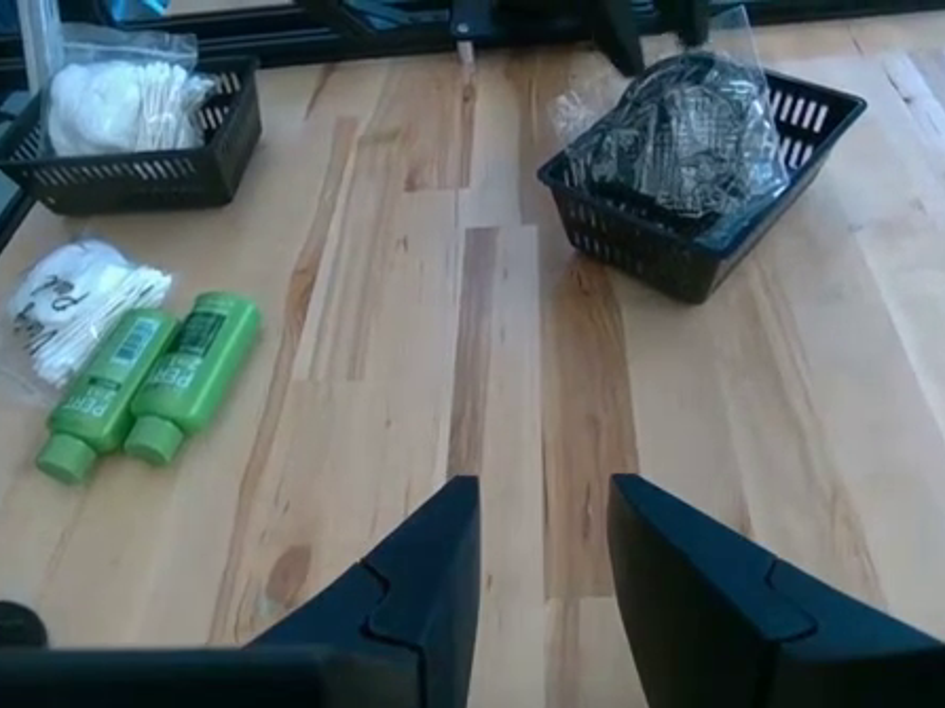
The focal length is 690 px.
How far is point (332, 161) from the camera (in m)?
0.477
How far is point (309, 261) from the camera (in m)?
0.416
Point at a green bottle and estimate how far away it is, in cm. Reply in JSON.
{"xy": [182, 392], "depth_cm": 33.2}
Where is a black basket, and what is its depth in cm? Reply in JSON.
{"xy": [159, 180], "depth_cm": 43.5}
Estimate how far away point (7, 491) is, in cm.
33.4
